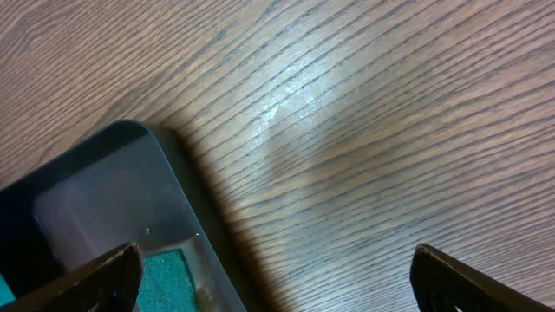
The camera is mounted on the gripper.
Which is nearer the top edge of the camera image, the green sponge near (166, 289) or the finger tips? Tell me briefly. The finger tips are nearer the top of the camera image than the green sponge near (166, 289).
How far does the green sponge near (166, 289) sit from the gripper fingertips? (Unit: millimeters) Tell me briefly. The green sponge near (166, 289) is 168 millimeters away.
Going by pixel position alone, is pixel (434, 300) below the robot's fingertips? Yes.
